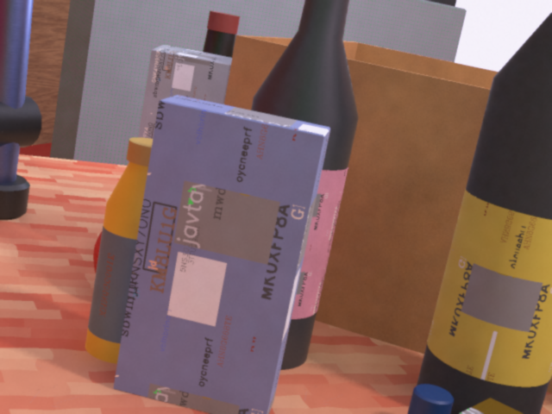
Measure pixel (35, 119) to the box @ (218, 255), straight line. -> 39.5 centimeters
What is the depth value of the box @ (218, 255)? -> 51.6 centimeters
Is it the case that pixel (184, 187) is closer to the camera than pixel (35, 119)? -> Yes
